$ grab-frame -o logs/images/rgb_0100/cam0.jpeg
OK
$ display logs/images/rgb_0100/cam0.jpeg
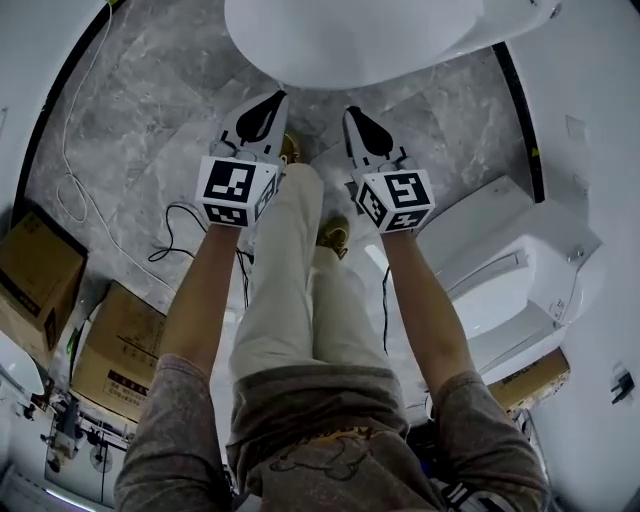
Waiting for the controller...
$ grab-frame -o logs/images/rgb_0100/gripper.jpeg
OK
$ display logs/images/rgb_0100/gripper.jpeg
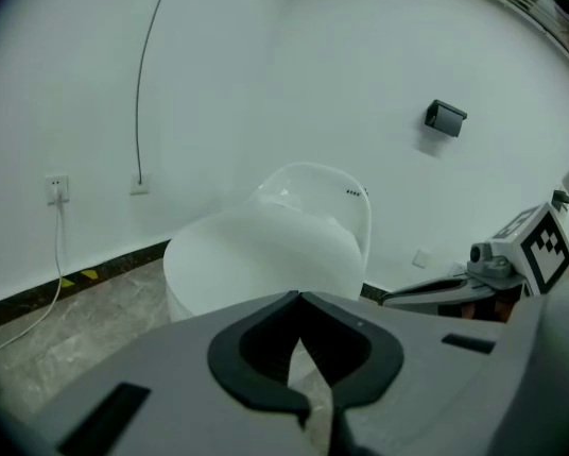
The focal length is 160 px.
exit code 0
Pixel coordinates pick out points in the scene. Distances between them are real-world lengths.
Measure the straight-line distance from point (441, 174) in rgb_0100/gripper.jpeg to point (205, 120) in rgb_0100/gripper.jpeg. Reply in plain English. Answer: Point (441, 174) in rgb_0100/gripper.jpeg and point (205, 120) in rgb_0100/gripper.jpeg are 124 centimetres apart.
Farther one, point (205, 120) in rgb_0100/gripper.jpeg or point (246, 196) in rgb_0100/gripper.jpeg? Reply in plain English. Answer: Comparing point (246, 196) in rgb_0100/gripper.jpeg and point (205, 120) in rgb_0100/gripper.jpeg, the more distant object is point (246, 196) in rgb_0100/gripper.jpeg.
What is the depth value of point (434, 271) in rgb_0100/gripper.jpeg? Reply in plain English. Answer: Along the camera's viewing axis, point (434, 271) in rgb_0100/gripper.jpeg is 65 centimetres out.
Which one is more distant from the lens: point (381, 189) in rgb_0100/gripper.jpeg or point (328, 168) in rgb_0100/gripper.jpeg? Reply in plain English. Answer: Given point (381, 189) in rgb_0100/gripper.jpeg and point (328, 168) in rgb_0100/gripper.jpeg, the farther one from the lens is point (381, 189) in rgb_0100/gripper.jpeg.
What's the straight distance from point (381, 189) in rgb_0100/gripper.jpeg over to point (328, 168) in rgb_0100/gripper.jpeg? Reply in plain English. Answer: The real-world distance between point (381, 189) in rgb_0100/gripper.jpeg and point (328, 168) in rgb_0100/gripper.jpeg is approximately 37 centimetres.
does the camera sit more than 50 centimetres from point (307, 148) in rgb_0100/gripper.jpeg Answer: yes
